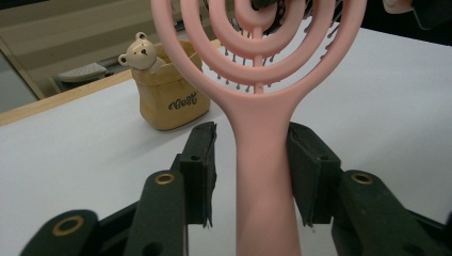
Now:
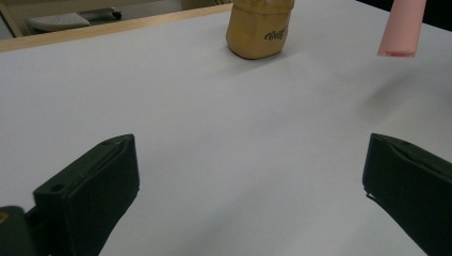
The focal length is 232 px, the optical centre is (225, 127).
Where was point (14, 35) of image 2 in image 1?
[37, 97]
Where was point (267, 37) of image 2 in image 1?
[172, 107]
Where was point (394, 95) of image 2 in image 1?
hidden
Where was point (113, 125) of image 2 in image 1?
out of view
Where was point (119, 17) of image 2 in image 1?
hidden
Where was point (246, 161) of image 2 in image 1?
out of view
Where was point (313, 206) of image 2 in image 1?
out of view
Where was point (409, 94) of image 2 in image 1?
[357, 163]
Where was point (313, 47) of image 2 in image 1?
hidden
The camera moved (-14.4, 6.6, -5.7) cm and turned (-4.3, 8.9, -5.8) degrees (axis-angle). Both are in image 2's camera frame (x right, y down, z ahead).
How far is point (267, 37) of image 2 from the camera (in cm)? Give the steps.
In image 1: (172, 107)
Lens distortion: small
Corrected for the turn = (172, 107) rotated by (4.3, -8.9, 5.8) degrees = (135, 80)
Parallax in x = 135 - 267 = -132 px
Pixels from centre = 135 - 225 = -90 px
Depth = (focal length · move right - pixels from centre · move ahead) / parallax = (232 · (-14.4) - (-90) · (-5.7)) / (-132) = (-3340.8 - 513) / (-132) = -3853.8 / (-132) = 29.2 cm
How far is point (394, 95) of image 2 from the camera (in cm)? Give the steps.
In image 1: hidden, so can't triangulate
Depth by eye ≈ 27.6 cm
